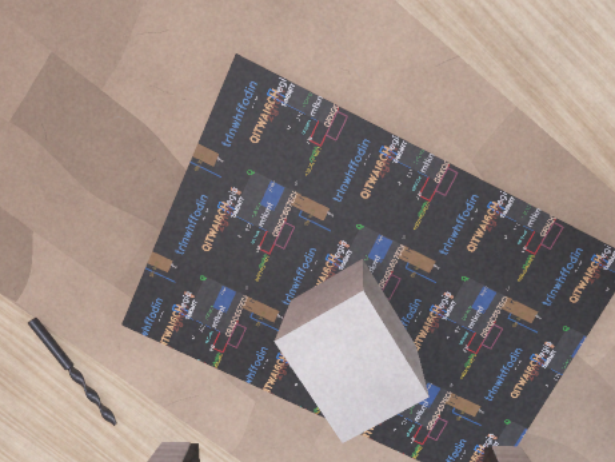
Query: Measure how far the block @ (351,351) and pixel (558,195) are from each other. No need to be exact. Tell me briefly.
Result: About 0.13 metres, straight-line.
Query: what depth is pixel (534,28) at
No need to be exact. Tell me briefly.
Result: The depth is 0.26 metres.
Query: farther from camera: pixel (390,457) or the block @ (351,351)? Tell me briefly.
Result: Pixel (390,457) is the more distant one.
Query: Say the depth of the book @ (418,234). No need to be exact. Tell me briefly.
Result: It's 0.27 metres away.
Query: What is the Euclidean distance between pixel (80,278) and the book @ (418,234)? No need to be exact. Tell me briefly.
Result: roughly 0.18 metres
